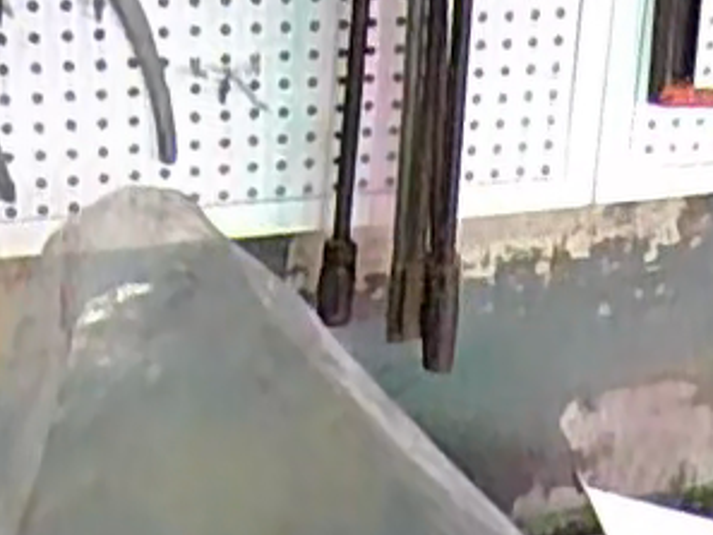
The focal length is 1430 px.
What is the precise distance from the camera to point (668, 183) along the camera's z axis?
884 millimetres

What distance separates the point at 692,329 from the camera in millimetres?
992

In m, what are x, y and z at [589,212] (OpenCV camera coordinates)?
(0.145, -0.034, 0.882)

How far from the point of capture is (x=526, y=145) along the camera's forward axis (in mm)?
836

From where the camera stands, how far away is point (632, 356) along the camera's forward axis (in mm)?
993

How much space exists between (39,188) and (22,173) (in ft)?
0.037

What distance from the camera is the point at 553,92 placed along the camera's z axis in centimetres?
81.8

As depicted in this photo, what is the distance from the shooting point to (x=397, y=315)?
798mm

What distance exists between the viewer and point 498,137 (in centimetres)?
82.7

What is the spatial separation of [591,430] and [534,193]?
216 millimetres

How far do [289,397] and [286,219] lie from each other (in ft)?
1.000

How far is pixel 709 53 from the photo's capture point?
0.825m

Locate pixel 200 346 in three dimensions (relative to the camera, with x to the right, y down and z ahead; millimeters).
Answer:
(-56, 29, 527)

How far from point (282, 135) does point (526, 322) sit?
256 millimetres

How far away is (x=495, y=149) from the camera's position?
83.0 cm

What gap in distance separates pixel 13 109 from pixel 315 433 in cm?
31.7

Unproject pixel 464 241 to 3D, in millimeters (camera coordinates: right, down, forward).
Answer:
(67, -16, 881)

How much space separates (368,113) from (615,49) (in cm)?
15.6
